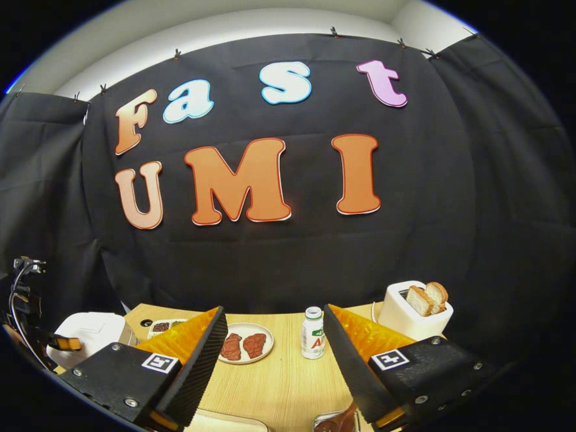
Operator: Distance of the spot at pixel (388, 232) from the lens, in cm? Format: JSON
Robot: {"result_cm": 67.8}
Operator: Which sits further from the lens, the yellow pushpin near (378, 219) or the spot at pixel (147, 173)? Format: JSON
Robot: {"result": null}
Operator: Point to the small bottle, then give the depth in cm. Format: JSON
Robot: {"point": [312, 333], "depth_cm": 40.6}
Operator: So how far away from us is the spot at pixel (268, 76) in this picture, in cm? Format: JSON
Robot: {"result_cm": 60.7}
Operator: dist the spot at pixel (271, 360) to the toaster near (409, 314), in cm? Format: JSON
Robot: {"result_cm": 38.3}
